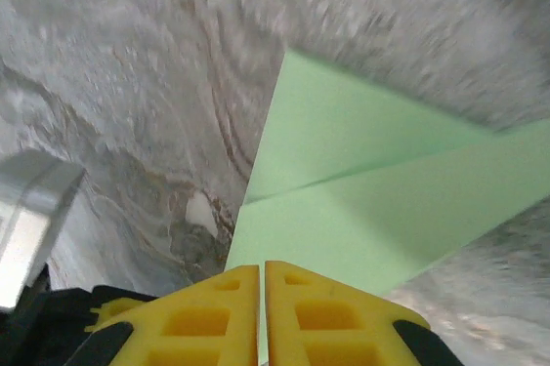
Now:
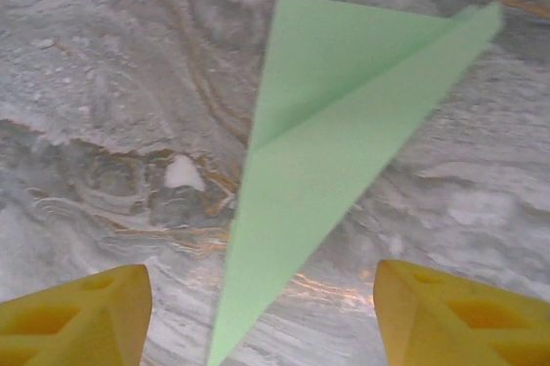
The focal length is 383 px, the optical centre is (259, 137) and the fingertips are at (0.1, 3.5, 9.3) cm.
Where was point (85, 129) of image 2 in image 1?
[129, 141]
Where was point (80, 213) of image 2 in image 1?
[123, 219]
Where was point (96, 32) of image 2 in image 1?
[142, 45]
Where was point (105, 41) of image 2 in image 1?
[148, 56]
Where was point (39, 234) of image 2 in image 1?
[96, 226]
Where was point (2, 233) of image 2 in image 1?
[76, 215]
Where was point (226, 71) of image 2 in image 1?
[247, 111]
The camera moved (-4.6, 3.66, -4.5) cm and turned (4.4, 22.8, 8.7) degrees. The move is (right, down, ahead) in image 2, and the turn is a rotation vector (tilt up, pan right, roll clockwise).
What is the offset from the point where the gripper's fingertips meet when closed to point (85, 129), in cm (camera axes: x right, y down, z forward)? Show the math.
In image 1: (129, 141)
Lens distortion: small
Without the rotation = (129, 141) rotated by (-4.4, -22.8, -8.7) degrees = (-76, 215)
Disparity in x = -76 - 85 = -161 px
Pixels from centre = -76 - 259 = -335 px
Depth = (focal length * move right - pixels from centre * move ahead) / disparity = (383 * (-4.6) - (-335) * (-4.5)) / (-161) = (-1761.8 - 1507.5) / (-161) = -3269.3 / (-161) = 20.3 cm
Right of the camera = (x - centre x) * depth / focal length = (85 - 259) * 20.3 / 383 = -9.2 cm
Down from the camera = (y - centre y) * depth / focal length = (129 - 137) * 20.3 / 383 = -0.4 cm
From the fingertips = (right, down, depth) - fingertips = (-9.2, -0.4, 20.3) - (0.1, 3.5, 9.3) = (-9.3, -3.9, 11.0) cm
Between the fingers? no
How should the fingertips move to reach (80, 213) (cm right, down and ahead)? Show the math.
In image 1: (123, 219)
Lens distortion: small
Without the rotation = (123, 219) rotated by (-4.4, -22.8, -8.7) degrees = (-73, 317)
Disparity in x = -73 - 80 = -153 px
Pixels from centre = -73 - 259 = -332 px
Depth = (focal length * move right - pixels from centre * move ahead) / disparity = (383 * (-4.6) - (-332) * (-4.5)) / (-153) = (-1761.8 - 1494) / (-153) = -3255.8 / (-153) = 21.3 cm
Right of the camera = (x - centre x) * depth / focal length = (80 - 259) * 21.3 / 383 = -10.0 cm
Down from the camera = (y - centre y) * depth / focal length = (213 - 137) * 21.3 / 383 = 4.2 cm
From the fingertips = (right, down, depth) - fingertips = (-10.0, 4.2, 21.3) - (0.1, 3.5, 9.3) = (-10.1, 0.7, 12.0) cm
Between the fingers? no
